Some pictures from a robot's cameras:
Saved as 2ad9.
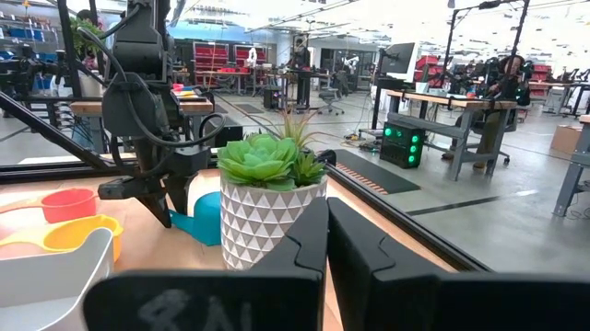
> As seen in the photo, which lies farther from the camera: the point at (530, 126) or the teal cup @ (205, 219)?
The point at (530, 126).
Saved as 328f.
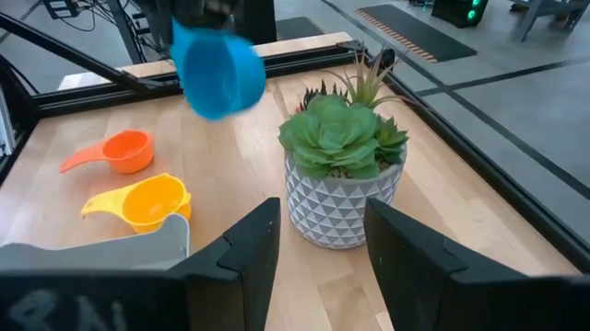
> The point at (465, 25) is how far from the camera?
Roughly 10.4 feet.
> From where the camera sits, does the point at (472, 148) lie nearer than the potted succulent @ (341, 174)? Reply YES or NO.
NO.
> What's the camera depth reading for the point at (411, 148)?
Roughly 1.6 feet.
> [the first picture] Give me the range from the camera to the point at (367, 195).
Roughly 1.9 feet.
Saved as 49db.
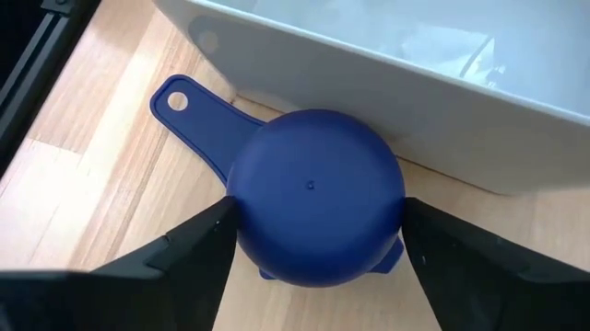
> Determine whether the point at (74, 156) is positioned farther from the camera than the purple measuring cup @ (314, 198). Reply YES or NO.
YES.
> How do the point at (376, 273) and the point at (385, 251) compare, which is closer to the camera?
The point at (385, 251).
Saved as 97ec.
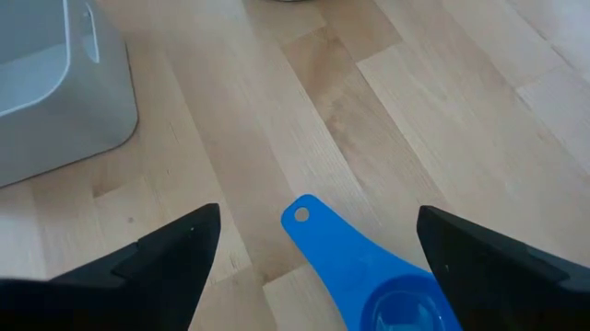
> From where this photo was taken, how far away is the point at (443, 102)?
Roughly 0.7 feet.
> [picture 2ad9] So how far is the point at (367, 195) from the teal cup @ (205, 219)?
Roughly 1.0 feet.
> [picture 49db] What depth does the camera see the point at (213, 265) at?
Roughly 0.3 feet.
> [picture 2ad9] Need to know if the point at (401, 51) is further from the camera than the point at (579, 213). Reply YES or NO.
YES.
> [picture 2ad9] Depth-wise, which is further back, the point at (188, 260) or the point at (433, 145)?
The point at (433, 145).
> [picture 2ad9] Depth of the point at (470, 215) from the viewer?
Roughly 8.3 feet.
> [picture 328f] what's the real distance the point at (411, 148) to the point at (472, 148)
Roughly 0.3 feet.
